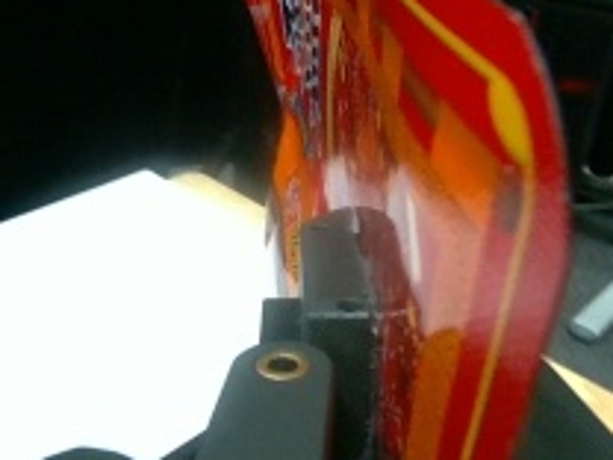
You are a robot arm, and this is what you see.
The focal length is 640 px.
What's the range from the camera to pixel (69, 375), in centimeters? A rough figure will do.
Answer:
52 centimeters
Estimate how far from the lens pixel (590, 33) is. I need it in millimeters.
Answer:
2020 millimeters
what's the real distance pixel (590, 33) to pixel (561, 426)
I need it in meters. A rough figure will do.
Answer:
2.23 meters
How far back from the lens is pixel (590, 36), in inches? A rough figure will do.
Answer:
80 inches
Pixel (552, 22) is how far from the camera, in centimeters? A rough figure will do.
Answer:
207 centimeters
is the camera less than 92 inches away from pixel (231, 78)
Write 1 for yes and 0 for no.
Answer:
1
